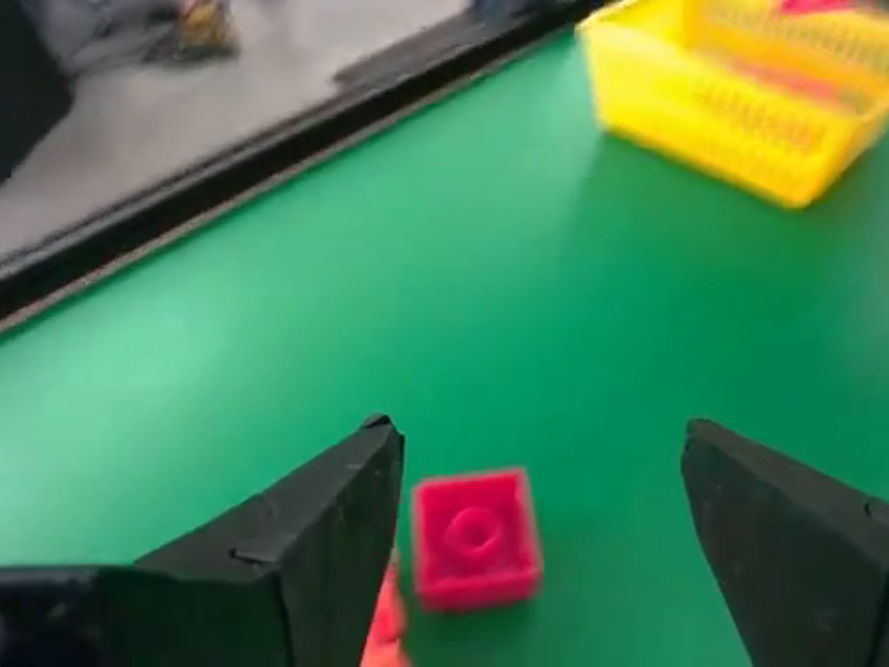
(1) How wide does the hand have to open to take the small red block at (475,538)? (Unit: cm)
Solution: 3.6 cm
